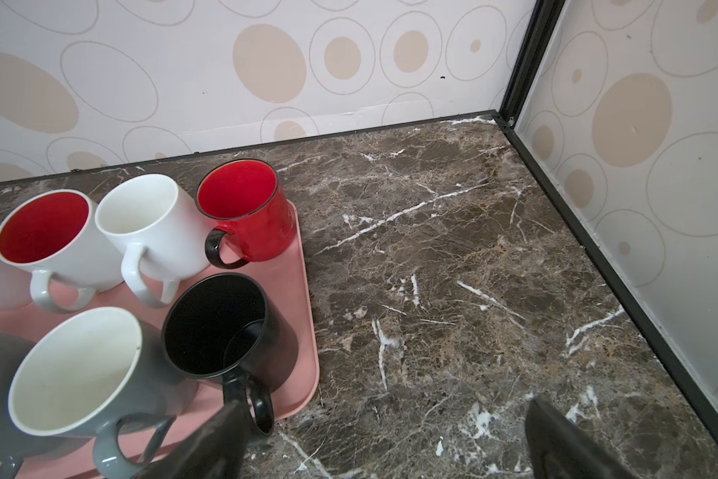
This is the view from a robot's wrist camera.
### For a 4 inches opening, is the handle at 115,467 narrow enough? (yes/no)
Yes.

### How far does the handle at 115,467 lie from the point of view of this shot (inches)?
Roughly 7.4 inches from the viewpoint.

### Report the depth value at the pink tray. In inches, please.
The camera is 13.9 inches from the pink tray.

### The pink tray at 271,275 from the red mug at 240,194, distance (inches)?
Close to 4.0 inches.

